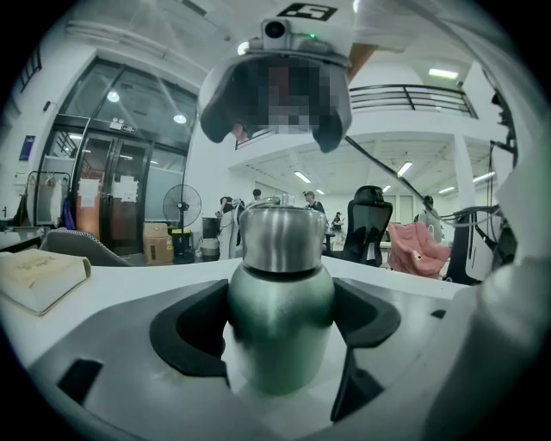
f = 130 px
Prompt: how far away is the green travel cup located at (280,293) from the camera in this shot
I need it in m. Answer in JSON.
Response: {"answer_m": 0.07}

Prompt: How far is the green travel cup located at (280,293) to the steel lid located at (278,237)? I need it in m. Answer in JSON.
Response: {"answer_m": 0.03}

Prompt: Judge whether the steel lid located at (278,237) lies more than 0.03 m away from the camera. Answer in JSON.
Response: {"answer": true}

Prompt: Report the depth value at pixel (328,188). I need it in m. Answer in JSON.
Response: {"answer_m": 5.01}

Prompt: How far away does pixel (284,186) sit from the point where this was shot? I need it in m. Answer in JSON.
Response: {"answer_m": 5.30}

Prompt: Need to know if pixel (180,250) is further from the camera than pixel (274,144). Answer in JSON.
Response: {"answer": false}

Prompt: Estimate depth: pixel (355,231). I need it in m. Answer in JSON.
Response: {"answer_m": 1.04}

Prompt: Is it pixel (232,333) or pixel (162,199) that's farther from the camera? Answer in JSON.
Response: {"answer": "pixel (162,199)"}

